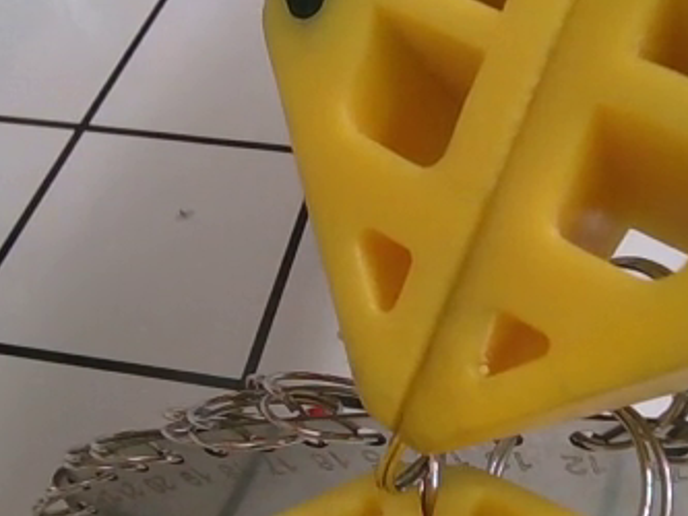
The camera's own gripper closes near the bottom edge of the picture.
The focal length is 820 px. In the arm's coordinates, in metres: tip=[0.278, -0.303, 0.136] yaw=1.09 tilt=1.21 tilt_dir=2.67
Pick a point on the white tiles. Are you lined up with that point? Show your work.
White tiles: pixel (7, 21)
Spot straight below the gripper: (429, 508)
Gap right in the picture: about -0.194 m
Gap up in the picture: about 0.279 m
Picture right, in the arm's axes = (cos(yaw), sin(yaw)) = (cos(1.09), sin(1.09)) = (0.462, 0.887)
Picture up, in the arm's axes = (-sin(yaw), cos(yaw)) = (-0.887, 0.462)
Move = gap right * picture right + gap up * picture up = -0.194 * (0.462, 0.887) + 0.279 * (-0.887, 0.462) = (-0.337, -0.043) m
Goal = tip + move = (0.278, -0.303) + (-0.337, -0.043) = (-0.059, -0.346) m
Distance to move = sqrt((-0.337)^2 + (-0.043)^2) = 0.340 m
Lined up (within 0.02 m)? 0.340 >= 0.02, so no
